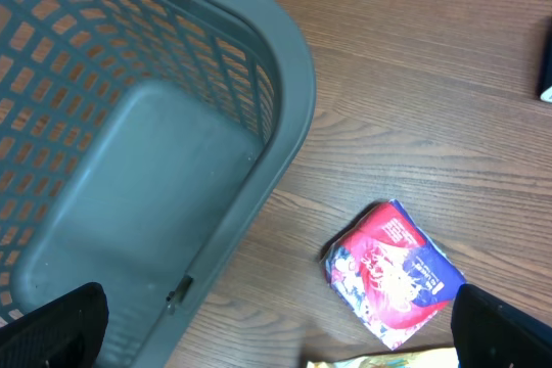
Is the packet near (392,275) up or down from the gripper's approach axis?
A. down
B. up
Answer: A
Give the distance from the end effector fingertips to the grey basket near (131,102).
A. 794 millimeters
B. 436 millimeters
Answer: B
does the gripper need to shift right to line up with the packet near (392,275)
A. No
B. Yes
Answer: B
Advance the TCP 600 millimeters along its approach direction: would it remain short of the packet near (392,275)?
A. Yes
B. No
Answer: B
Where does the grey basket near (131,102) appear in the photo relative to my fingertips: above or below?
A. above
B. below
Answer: A
